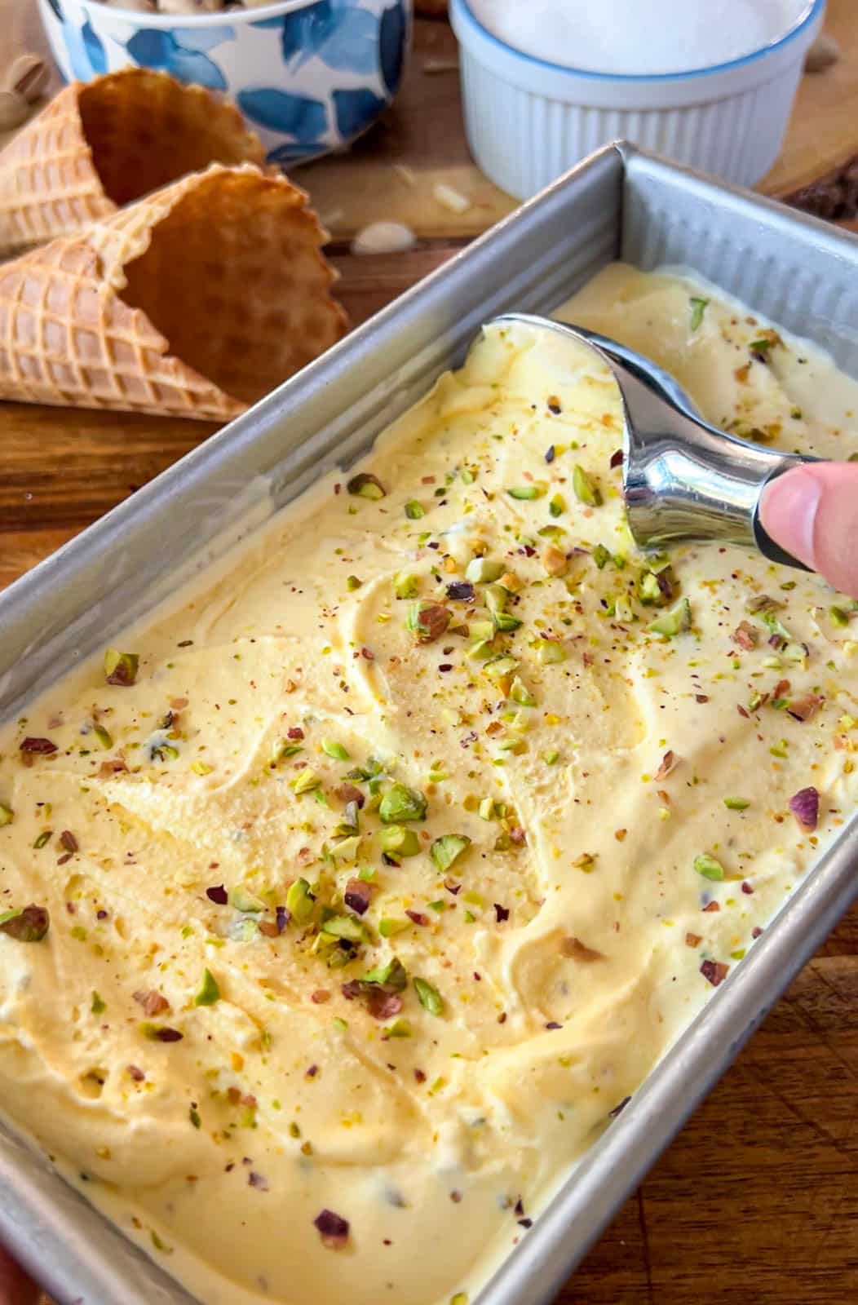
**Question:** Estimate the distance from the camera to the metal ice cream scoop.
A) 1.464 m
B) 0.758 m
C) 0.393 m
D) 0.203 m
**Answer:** C

